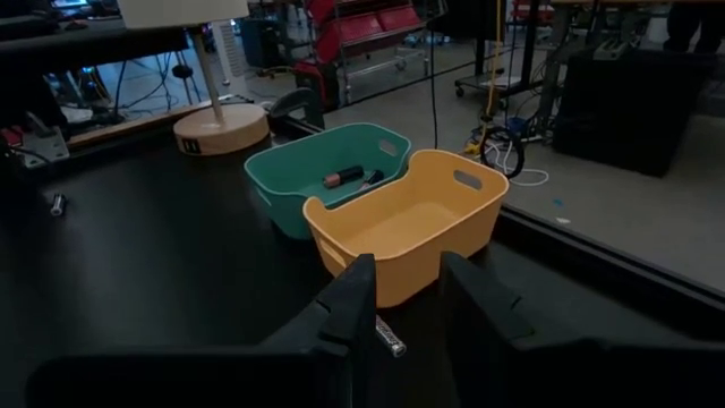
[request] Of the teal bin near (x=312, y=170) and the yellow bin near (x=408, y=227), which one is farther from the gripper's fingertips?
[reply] The teal bin.
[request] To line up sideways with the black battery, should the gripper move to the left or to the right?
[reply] Left.
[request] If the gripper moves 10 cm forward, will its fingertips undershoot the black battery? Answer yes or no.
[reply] Yes.
